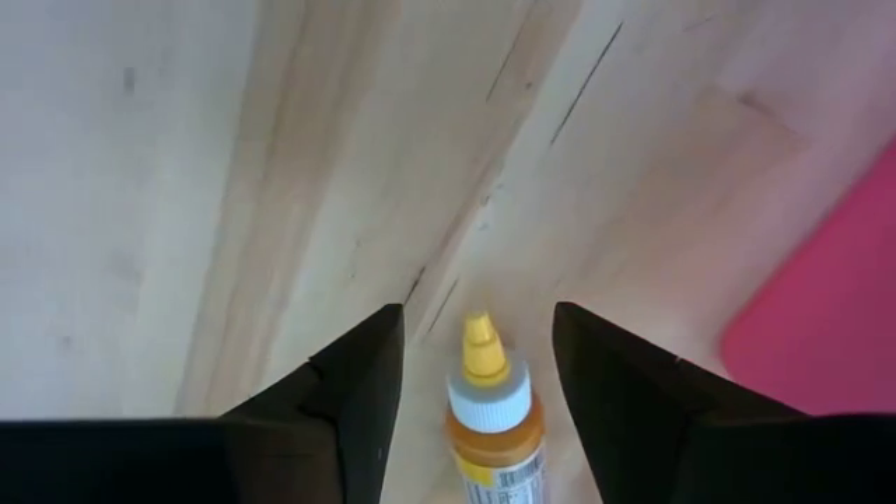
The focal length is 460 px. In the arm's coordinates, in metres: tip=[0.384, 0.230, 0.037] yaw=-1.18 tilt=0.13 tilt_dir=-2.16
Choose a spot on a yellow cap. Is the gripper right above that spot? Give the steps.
Yellow cap: at (485, 356)
Going straight down, the gripper lands at: (469, 247)
Offset right in the picture ≈ 0.003 m
Offset up in the picture ≈ -0.026 m
Picture right, in the arm's axes = (cos(yaw), sin(yaw)) = (cos(-1.18), sin(-1.18)) = (0.381, -0.925)
Picture up, in the arm's axes = (-sin(yaw), cos(yaw)) = (0.925, 0.381)
Move = offset right · picture right + offset up · picture up = 0.003 · (0.381, -0.925) + (-0.026) · (0.925, 0.381) = (-0.023, -0.013) m
Goal = tip + move = (0.384, 0.230) + (-0.023, -0.013) = (0.361, 0.217) m
Distance to move = √((-0.023)² + (-0.013)²) = 0.026 m
Lined up (within 0.02 m)? 0.026 ≥ 0.02, so no
